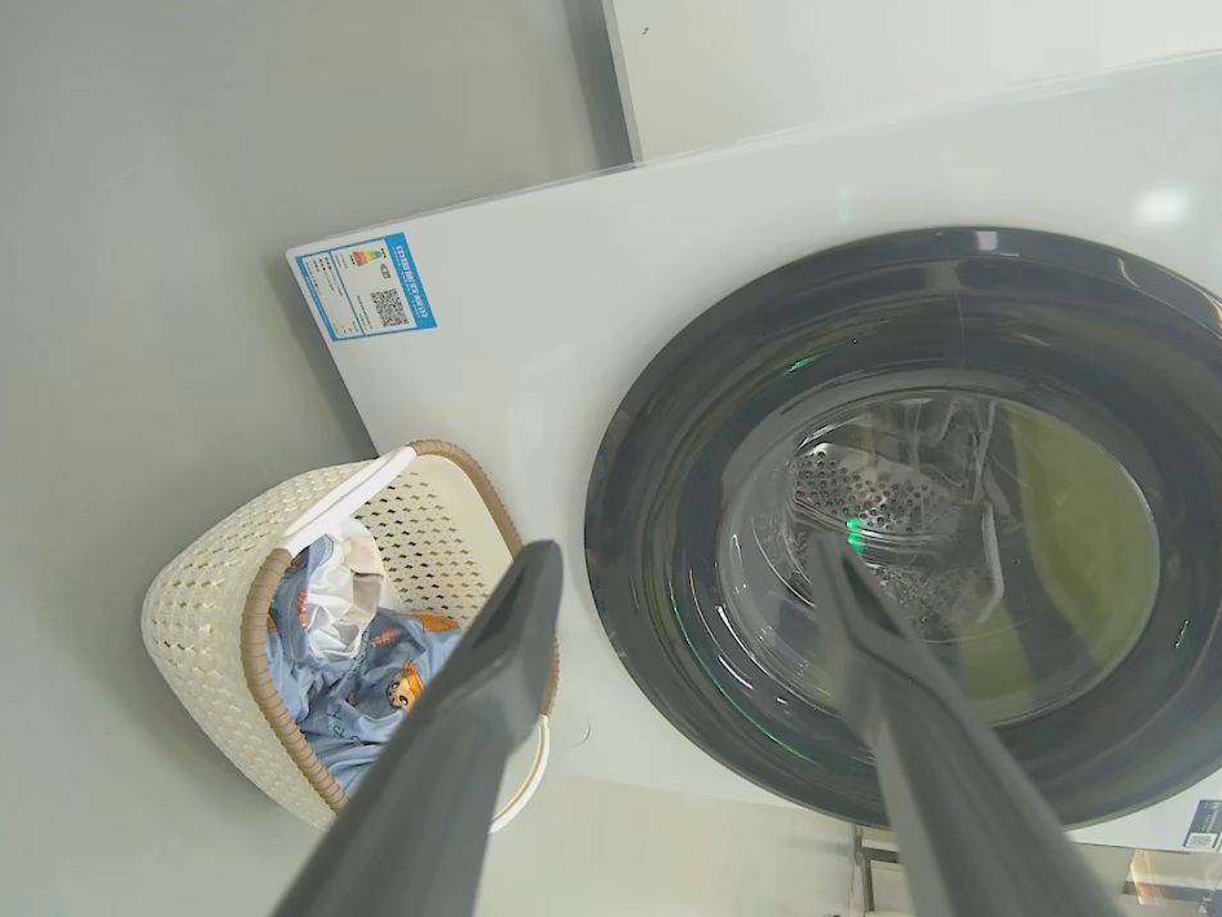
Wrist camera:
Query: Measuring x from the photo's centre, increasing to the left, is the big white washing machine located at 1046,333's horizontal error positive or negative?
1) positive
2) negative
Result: 2
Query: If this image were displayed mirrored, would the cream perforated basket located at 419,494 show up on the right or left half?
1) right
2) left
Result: 1
